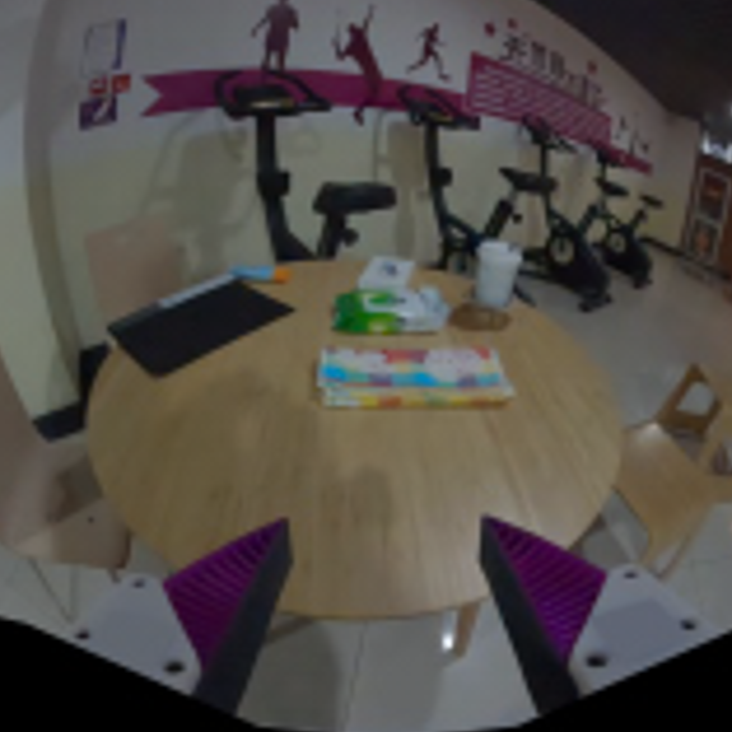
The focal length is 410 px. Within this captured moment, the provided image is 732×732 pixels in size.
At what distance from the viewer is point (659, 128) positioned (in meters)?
4.606

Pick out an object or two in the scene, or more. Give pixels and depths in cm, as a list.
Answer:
- green-and-white box (384, 305): 74.6 cm
- white cup (496, 277): 75.4 cm
- folded towel (412, 375): 60.4 cm
- round wooden table (333, 459): 47.7 cm

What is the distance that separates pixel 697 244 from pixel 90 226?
836.0 centimetres

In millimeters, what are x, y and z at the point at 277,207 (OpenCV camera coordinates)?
(-408, -719, 1729)

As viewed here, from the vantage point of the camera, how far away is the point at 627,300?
3.359 meters

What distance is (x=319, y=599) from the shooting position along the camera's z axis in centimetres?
32.4

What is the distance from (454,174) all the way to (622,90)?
11.362 feet

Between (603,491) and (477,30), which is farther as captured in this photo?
(477,30)

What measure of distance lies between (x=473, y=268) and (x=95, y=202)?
214.9cm

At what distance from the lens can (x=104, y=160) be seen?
4.883ft

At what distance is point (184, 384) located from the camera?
577mm

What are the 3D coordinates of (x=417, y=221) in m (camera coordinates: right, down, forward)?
(0.367, -1.064, 2.855)

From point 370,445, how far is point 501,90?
10.954 feet

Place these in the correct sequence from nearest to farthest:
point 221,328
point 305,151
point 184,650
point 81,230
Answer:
point 184,650
point 221,328
point 81,230
point 305,151

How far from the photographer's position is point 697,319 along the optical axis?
3.191m

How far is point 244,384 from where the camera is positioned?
591 millimetres

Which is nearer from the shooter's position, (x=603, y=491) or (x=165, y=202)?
(x=603, y=491)

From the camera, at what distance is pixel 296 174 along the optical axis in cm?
216.7
